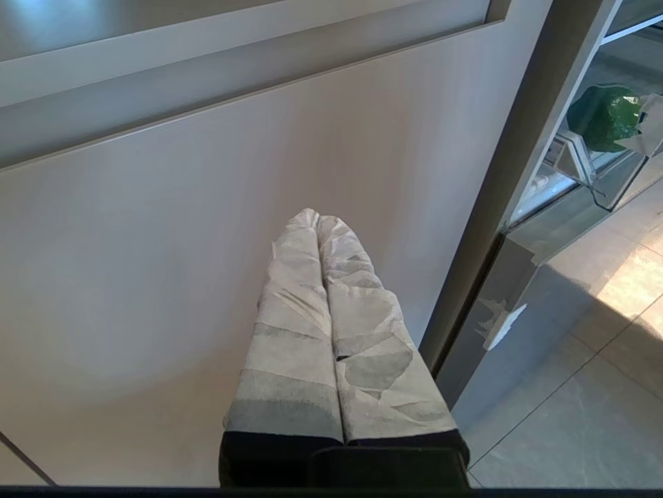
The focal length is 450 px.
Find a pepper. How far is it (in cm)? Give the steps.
Pixel: (601, 117)
Edges: (603, 84), (603, 152)
Size in the image = 152 - 84 = 68 px
Actual size ≈ 9.0 cm
Depth = focal length * actual size / size in the image = 450 * 9.0 / 68 = 59.6 cm
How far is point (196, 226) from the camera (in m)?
0.30
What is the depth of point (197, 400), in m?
0.43
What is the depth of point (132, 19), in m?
0.20
